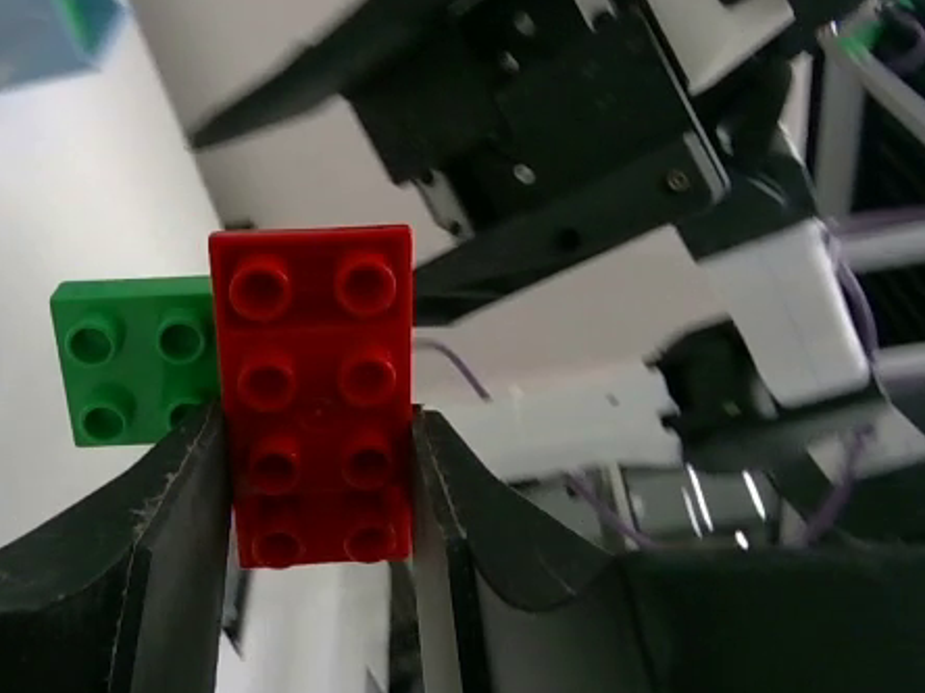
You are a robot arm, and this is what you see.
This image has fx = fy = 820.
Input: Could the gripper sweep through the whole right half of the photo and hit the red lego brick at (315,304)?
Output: no
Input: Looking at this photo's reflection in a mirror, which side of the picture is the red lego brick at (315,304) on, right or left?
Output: right
